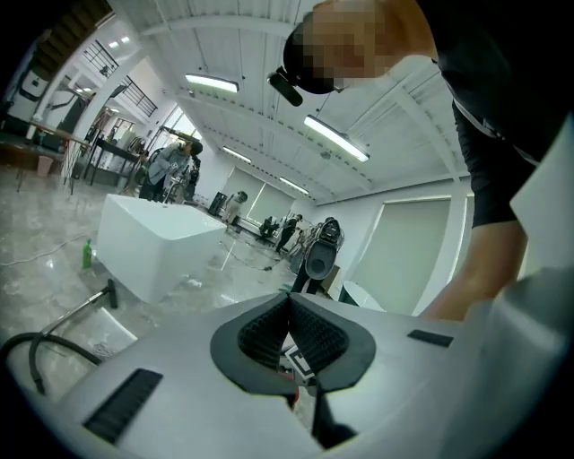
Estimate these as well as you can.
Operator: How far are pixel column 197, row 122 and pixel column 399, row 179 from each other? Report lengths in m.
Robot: ~5.957 metres
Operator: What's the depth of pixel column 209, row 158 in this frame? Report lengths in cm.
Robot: ~451.3 centimetres
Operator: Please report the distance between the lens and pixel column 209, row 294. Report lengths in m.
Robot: ~1.246 metres
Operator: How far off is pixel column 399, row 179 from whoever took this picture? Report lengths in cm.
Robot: ~222.5 centimetres
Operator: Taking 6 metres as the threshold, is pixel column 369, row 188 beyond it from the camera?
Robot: No
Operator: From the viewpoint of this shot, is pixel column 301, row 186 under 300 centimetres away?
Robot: No
